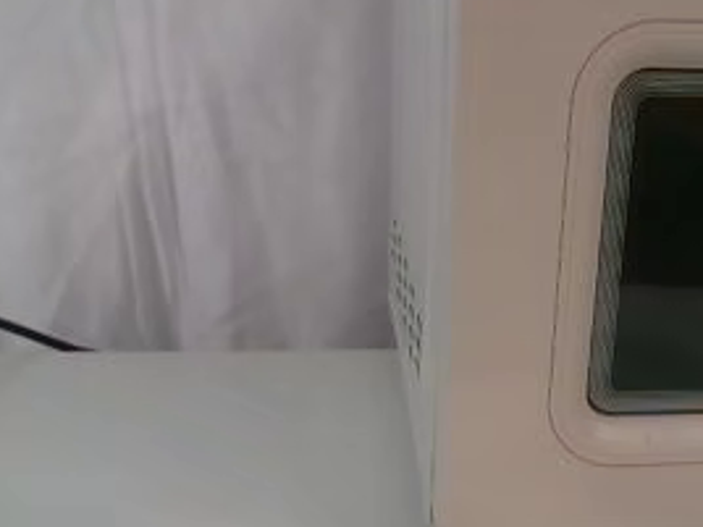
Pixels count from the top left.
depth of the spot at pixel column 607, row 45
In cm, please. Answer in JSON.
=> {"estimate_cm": 32.4}
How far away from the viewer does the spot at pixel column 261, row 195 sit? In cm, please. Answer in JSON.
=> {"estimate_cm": 67.2}
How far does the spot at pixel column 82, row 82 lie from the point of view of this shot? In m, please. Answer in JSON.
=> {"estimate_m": 0.653}
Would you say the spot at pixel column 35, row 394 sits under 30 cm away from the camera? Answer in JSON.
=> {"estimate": false}
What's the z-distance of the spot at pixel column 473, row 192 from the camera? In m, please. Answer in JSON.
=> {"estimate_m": 0.338}
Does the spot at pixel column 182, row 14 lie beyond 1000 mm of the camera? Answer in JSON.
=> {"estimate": false}
